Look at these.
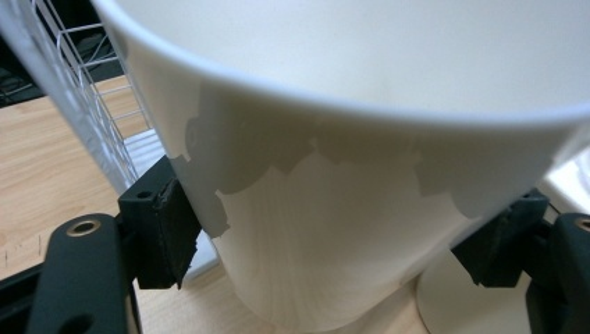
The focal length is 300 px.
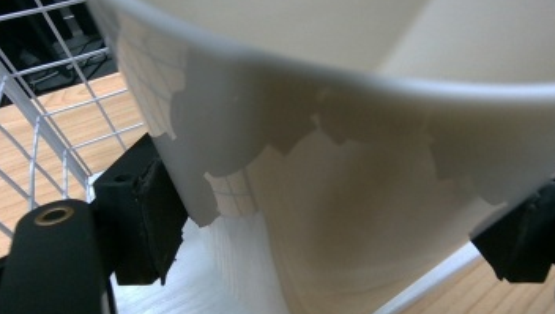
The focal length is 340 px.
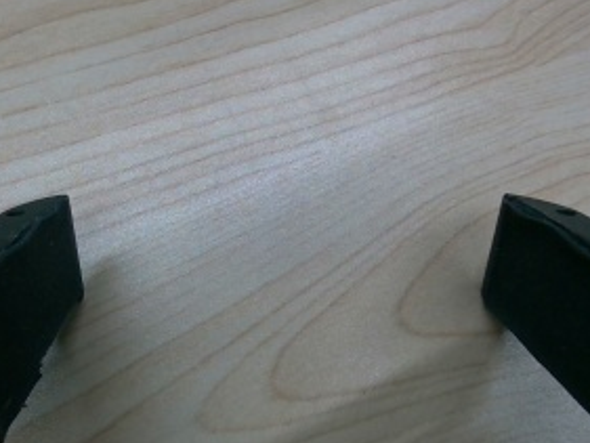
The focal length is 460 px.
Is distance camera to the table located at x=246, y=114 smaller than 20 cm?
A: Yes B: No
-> A
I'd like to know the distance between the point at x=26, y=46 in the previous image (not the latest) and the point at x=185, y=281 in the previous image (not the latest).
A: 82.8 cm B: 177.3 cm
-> B
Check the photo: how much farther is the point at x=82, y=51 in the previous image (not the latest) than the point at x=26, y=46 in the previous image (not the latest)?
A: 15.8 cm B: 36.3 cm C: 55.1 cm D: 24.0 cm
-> D
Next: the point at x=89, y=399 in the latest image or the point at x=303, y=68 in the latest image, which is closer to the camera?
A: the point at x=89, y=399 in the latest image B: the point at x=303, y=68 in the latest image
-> A
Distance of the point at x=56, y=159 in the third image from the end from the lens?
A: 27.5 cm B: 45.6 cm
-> A
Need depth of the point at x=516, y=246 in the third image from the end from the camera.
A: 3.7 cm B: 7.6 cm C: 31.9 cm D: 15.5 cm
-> B
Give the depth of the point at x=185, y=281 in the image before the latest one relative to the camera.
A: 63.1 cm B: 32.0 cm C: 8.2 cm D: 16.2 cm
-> D
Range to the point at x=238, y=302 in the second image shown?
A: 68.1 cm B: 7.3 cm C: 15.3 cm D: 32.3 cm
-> C
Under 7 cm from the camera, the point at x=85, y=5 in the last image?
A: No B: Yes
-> A
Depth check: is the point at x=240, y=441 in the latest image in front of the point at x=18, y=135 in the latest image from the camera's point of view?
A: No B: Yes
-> B
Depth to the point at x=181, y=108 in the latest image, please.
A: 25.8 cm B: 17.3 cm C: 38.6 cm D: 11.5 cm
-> D
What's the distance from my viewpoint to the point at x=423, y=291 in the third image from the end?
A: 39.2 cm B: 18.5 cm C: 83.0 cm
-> B
